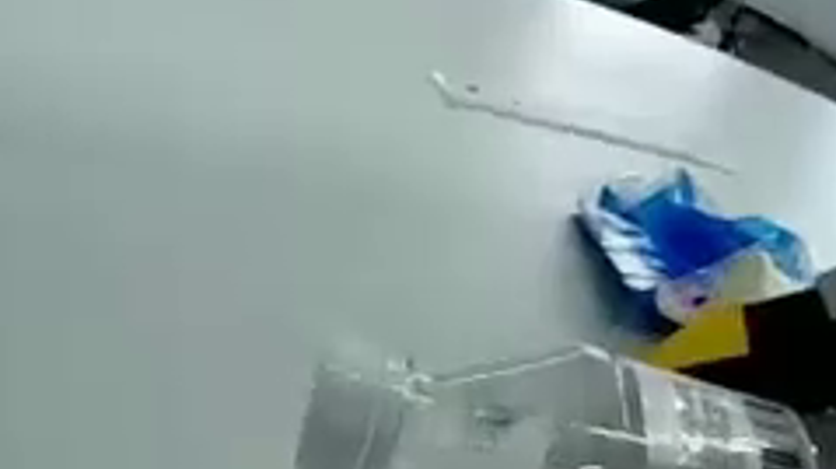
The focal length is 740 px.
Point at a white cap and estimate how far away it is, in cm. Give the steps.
Location: (358, 397)
Edge pixels: (309, 410), (398, 432)
Size in pixels = sqrt((398 - 309)**2 + (432 - 410)**2) = 92 px
Actual size ~ 1.9 cm
Depth = focal length * actual size / size in pixels = 740 * 1.9 / 92 = 15.3 cm
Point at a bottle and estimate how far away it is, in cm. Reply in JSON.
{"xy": [578, 460], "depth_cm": 14.6}
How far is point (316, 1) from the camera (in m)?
0.58
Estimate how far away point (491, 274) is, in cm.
31.3
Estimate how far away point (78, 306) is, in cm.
20.5
